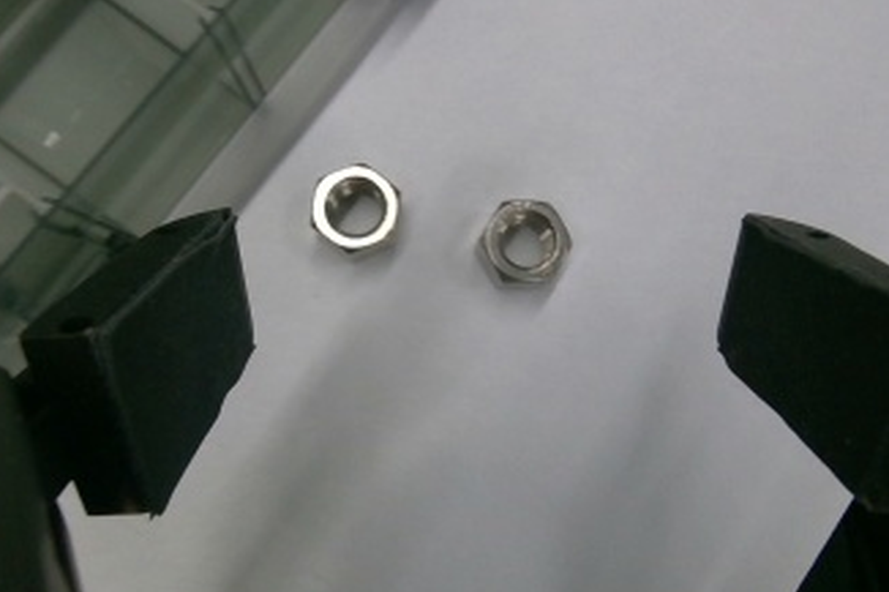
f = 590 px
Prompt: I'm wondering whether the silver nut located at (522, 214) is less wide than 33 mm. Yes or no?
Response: Yes

